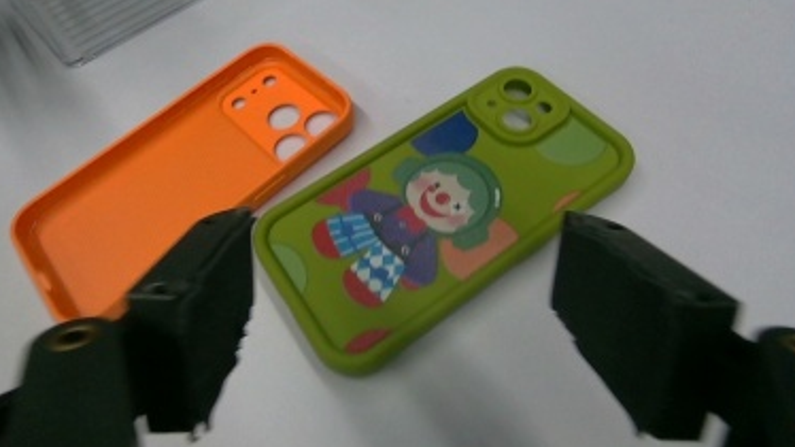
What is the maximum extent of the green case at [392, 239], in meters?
0.147 m

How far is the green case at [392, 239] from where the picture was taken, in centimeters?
17.8 cm

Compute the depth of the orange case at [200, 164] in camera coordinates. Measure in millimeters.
220 mm

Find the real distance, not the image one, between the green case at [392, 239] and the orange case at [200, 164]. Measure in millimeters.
103 mm

